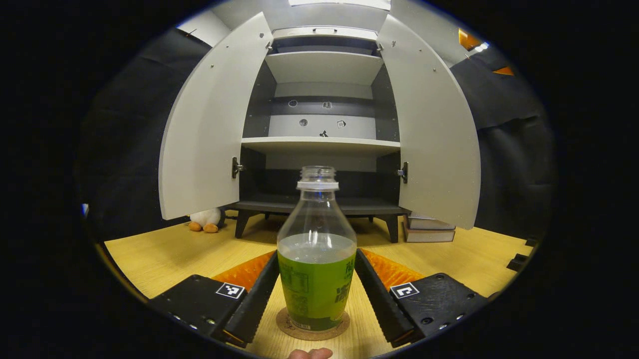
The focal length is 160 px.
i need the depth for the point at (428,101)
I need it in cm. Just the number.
23.2
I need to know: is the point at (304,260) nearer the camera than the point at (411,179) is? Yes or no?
Yes.
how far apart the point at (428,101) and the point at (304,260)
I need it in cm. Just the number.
36.9
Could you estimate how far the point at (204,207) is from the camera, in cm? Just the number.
23.9
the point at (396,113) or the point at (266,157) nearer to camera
point at (396,113)
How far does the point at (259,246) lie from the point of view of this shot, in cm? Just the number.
36.7
